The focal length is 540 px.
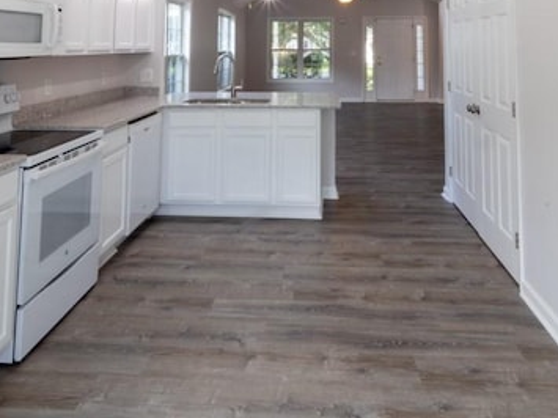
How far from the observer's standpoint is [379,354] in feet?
7.73

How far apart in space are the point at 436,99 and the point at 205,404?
12247 mm

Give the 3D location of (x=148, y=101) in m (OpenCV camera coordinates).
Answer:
(-1.11, -0.92, 4.54)

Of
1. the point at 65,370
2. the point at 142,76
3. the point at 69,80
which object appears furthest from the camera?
the point at 142,76

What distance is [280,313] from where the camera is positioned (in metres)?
2.75

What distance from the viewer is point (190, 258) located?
11.6ft

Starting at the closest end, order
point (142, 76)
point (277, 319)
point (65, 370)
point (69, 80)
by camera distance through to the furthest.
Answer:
point (65, 370) < point (277, 319) < point (69, 80) < point (142, 76)

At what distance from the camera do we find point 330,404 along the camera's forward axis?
78.9 inches

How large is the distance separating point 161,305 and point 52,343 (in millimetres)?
563

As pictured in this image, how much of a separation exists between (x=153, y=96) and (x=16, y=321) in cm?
311

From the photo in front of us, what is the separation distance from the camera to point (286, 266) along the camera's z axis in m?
3.40

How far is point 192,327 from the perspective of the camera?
260 cm

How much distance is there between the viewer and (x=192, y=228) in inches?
164

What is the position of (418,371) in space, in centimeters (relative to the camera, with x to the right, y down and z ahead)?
(57, 65, 221)

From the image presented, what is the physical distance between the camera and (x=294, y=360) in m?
2.31

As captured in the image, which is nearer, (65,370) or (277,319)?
(65,370)

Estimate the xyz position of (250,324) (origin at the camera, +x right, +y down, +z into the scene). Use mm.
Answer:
(-135, 553, 2637)

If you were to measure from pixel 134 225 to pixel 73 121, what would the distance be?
83 centimetres

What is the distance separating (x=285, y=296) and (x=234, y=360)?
2.31 ft

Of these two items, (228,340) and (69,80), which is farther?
(69,80)

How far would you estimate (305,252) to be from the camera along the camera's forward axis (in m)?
3.65

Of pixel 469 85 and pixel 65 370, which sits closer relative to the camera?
pixel 65 370

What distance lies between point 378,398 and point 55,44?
8.08ft
